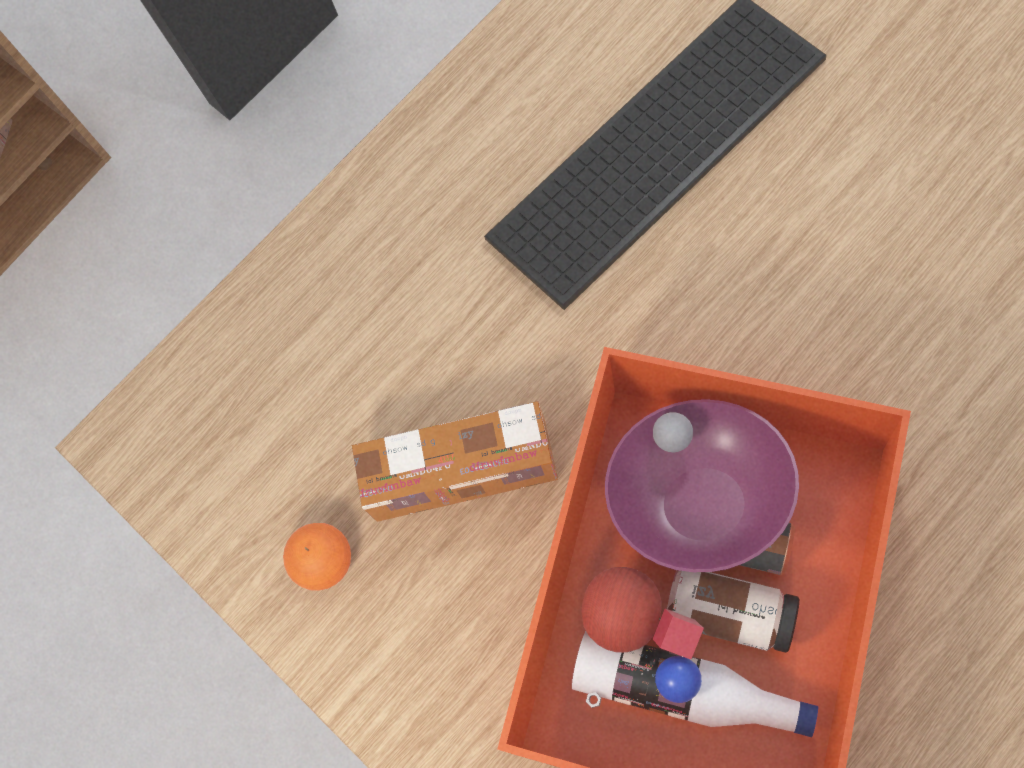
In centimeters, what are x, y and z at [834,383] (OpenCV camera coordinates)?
(34.4, -0.1, 128.7)

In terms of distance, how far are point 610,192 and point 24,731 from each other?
156.2cm

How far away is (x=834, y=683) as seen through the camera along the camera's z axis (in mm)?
1185

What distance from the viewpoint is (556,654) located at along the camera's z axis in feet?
4.032

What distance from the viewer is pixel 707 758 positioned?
1.177 metres

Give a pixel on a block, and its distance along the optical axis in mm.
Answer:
(678, 634), 1112 mm

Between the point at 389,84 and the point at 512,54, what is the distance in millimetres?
1149

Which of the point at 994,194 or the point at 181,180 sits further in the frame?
the point at 181,180

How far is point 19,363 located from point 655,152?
63.28 inches

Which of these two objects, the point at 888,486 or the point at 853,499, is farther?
the point at 853,499

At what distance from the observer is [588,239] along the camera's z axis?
1.362 m

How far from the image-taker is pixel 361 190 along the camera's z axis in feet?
4.729

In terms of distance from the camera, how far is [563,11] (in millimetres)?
1487

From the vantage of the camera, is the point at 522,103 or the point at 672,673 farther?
the point at 522,103

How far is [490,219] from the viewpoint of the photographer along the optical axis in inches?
55.35

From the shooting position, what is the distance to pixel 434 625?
1258 mm

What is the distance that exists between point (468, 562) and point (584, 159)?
1.583 feet

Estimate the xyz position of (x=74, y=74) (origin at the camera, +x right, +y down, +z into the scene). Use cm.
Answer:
(-97.5, -69.0, 268.8)

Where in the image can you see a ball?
(678,679)
